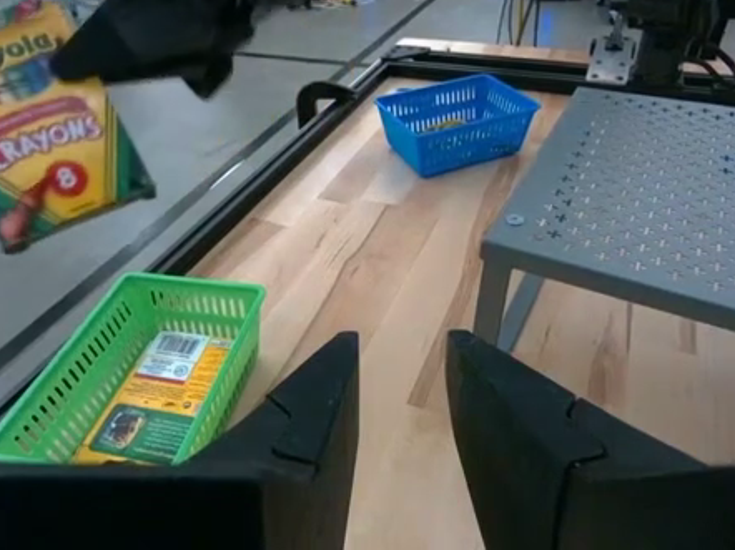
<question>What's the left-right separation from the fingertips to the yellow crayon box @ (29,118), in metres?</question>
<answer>left by 0.161m</answer>
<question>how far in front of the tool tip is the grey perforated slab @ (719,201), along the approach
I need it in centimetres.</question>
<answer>approx. 18.1cm</answer>
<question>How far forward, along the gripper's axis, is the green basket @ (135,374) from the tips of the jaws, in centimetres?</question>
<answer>approx. 21.9cm</answer>
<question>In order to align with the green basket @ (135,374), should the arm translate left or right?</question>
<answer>left</answer>
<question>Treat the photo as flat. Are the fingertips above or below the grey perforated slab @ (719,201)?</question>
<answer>below</answer>
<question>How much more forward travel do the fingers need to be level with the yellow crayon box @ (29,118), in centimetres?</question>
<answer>approx. 15.5cm</answer>
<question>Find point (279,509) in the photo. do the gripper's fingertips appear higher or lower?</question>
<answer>higher</answer>
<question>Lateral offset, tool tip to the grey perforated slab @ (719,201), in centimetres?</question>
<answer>right by 18.3cm</answer>
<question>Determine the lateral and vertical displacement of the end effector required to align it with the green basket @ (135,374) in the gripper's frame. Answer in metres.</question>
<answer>left by 0.161m / down by 0.145m</answer>
